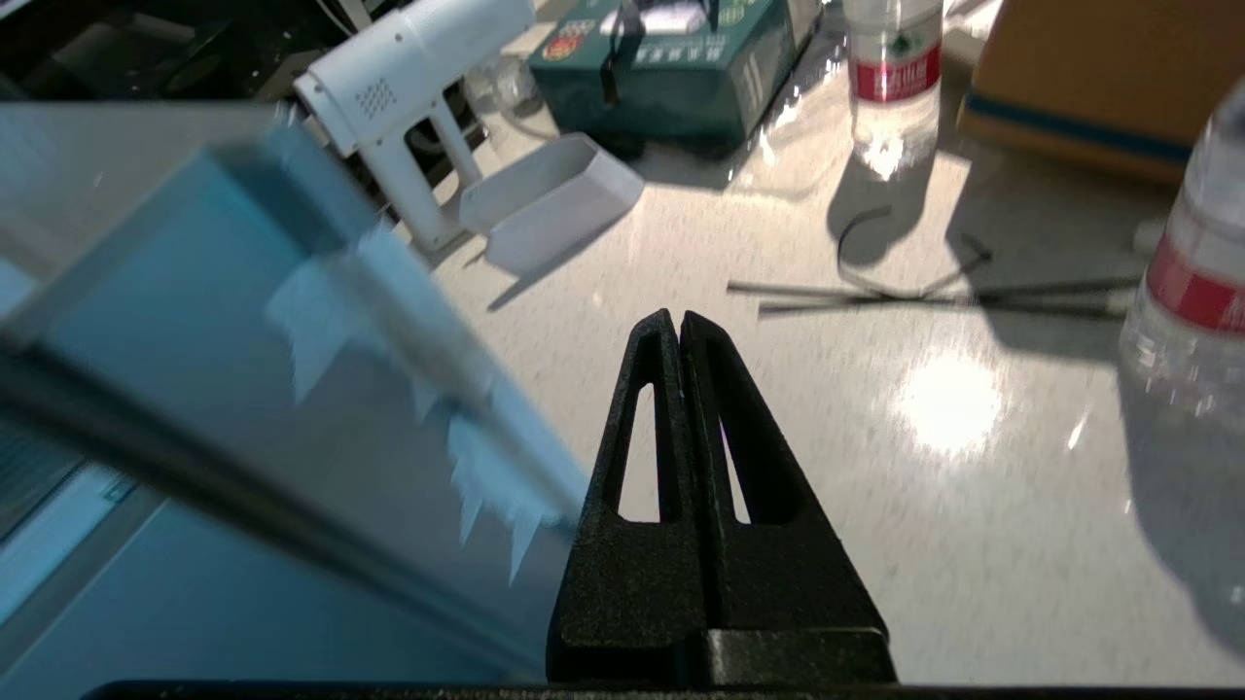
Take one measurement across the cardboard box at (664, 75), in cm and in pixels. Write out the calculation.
True size ≈ 25.7 cm
Edge pixels: (534, 75), (786, 75)
Apparent size = 786 - 534 = 252 px
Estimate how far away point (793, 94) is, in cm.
64.5
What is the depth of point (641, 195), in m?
0.617
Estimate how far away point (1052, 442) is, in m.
0.359
